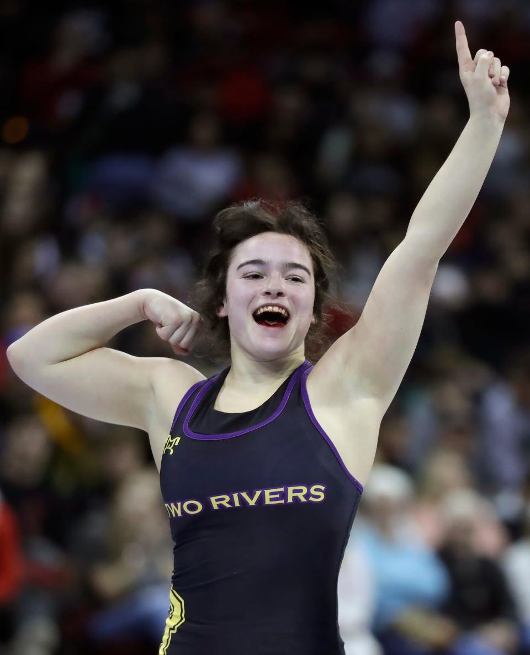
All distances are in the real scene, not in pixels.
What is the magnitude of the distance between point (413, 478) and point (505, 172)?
5480mm

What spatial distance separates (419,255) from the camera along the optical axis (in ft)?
18.9

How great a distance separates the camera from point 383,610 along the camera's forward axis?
41.3ft

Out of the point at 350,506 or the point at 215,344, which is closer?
the point at 350,506

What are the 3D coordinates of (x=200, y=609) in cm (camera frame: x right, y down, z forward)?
(-18, 77, 582)

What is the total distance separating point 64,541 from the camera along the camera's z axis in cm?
1237

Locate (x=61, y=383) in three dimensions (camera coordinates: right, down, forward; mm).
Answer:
(-642, 177, 6727)

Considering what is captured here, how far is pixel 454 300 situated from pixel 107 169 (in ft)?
9.99

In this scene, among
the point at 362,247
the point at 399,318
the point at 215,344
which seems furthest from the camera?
the point at 362,247

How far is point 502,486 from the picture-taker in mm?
15742

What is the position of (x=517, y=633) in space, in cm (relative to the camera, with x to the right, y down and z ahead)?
(152, 185, 1287)

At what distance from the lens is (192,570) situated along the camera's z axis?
589 cm

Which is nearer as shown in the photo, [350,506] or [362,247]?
[350,506]

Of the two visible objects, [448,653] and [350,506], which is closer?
[350,506]

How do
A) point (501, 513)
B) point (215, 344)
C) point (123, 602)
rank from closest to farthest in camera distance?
point (215, 344) → point (123, 602) → point (501, 513)

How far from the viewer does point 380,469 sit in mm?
13875

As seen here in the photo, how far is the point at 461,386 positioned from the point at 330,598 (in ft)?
35.1

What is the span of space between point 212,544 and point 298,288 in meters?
0.89

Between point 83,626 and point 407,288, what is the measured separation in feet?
20.7

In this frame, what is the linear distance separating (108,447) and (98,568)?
1213 millimetres

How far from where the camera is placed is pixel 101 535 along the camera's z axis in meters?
12.4

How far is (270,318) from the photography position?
6.34m

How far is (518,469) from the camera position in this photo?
16.2 meters
